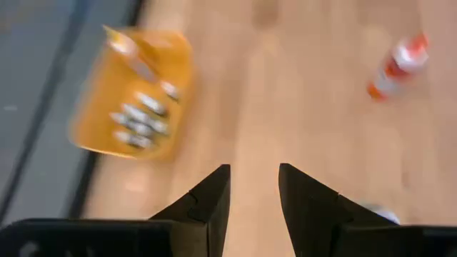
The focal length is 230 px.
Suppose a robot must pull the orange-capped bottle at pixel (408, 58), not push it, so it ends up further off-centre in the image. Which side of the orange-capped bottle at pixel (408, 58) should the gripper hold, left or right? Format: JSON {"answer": "right"}
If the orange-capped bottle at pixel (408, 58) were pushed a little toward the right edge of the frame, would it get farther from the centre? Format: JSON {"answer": "yes"}
